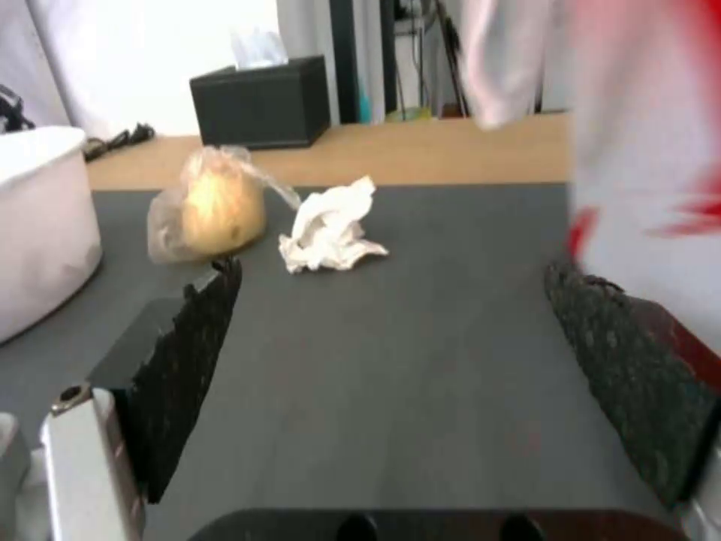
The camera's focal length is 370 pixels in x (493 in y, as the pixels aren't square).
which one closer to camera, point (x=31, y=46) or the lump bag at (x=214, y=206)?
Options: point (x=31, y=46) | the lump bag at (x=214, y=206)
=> the lump bag at (x=214, y=206)
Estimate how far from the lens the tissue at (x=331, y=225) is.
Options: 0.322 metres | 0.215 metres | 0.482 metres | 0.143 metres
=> 0.322 metres
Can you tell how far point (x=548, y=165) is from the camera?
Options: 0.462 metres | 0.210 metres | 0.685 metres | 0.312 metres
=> 0.462 metres
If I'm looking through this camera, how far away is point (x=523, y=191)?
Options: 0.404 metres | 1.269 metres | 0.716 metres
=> 0.404 metres
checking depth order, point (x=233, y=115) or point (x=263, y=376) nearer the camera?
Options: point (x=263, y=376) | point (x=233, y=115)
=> point (x=263, y=376)
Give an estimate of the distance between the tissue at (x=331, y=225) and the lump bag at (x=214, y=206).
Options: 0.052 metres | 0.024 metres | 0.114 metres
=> 0.114 metres
